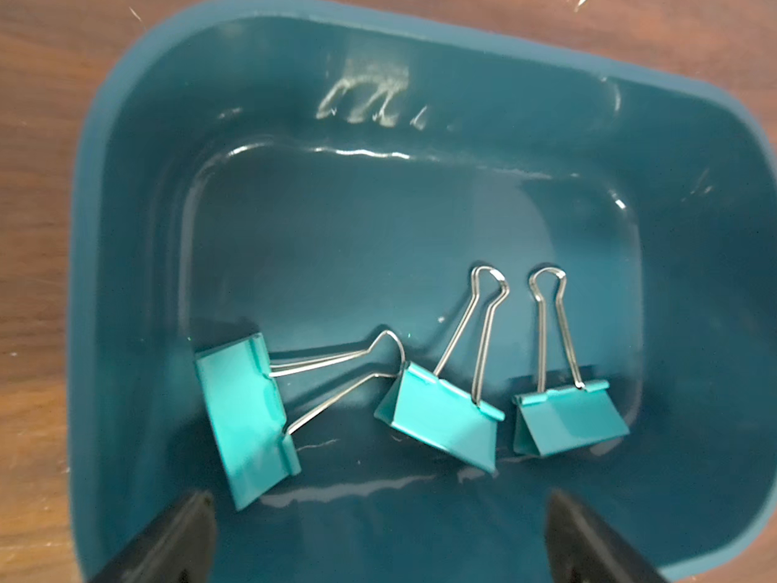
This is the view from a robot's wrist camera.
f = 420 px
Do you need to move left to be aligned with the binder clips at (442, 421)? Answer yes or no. no
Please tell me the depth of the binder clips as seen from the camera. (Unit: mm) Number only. 175
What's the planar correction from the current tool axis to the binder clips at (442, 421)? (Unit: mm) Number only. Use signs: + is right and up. (29, -48)
